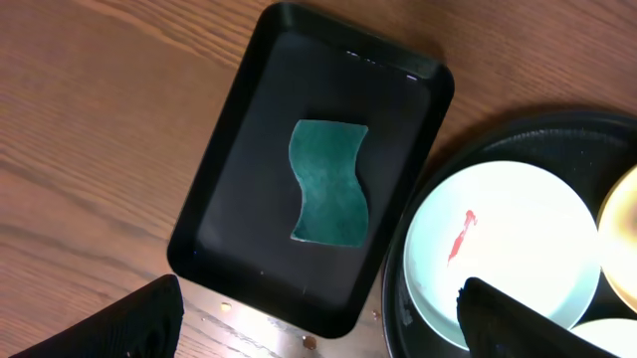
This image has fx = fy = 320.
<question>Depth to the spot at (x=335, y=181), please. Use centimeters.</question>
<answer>30.0 cm.</answer>
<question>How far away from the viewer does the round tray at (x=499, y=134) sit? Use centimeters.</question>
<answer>30.9 cm.</answer>
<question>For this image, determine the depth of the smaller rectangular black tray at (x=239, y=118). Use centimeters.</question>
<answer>32.8 cm.</answer>
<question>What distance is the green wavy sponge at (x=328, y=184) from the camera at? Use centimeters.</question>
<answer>30.0 cm.</answer>
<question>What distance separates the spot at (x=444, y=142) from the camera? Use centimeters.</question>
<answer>32.8 cm.</answer>
